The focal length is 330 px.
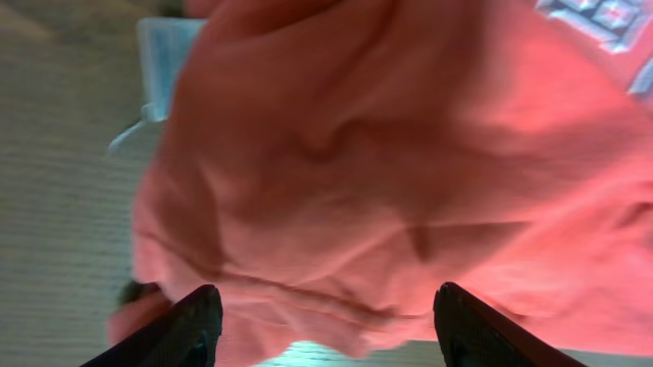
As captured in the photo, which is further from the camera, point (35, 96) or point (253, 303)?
point (253, 303)

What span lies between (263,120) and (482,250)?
0.341 ft

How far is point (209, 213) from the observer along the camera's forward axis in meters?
0.125

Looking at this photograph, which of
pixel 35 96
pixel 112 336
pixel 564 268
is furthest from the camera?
pixel 564 268

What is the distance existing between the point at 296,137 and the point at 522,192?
0.096 m

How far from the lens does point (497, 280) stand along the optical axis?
5.96 inches

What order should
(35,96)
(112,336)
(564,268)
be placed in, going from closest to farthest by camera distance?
(35,96)
(112,336)
(564,268)

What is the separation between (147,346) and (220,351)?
0.092 m

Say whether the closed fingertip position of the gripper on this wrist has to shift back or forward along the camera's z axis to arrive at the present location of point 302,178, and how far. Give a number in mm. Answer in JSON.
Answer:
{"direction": "forward", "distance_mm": 31}

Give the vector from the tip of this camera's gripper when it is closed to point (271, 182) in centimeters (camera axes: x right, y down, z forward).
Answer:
(-2.1, -3.4, 3.0)

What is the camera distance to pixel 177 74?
0.112m

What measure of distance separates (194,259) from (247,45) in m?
0.081

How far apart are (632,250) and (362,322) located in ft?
0.459

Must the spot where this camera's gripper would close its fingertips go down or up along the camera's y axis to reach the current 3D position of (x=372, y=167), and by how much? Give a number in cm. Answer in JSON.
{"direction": "up", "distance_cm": 4.0}

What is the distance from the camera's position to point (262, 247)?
129mm

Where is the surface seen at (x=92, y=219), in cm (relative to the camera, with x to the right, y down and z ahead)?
(-8.7, 1.3, 12.0)

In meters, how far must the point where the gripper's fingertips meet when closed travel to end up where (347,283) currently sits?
0.048

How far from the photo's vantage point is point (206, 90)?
0.114 meters

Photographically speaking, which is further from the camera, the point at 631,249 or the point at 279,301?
the point at 631,249

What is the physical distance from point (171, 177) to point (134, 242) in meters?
0.030

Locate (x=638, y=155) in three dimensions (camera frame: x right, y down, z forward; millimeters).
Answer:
(136, -13, 145)

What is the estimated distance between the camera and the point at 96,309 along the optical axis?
0.130 m

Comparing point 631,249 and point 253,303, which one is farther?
point 631,249

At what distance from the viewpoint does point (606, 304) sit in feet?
0.567

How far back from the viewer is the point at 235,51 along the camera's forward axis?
0.111 meters

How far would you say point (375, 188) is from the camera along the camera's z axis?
0.131 metres

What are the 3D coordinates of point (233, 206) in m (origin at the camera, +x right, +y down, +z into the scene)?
(-0.036, 0.008, 0.125)
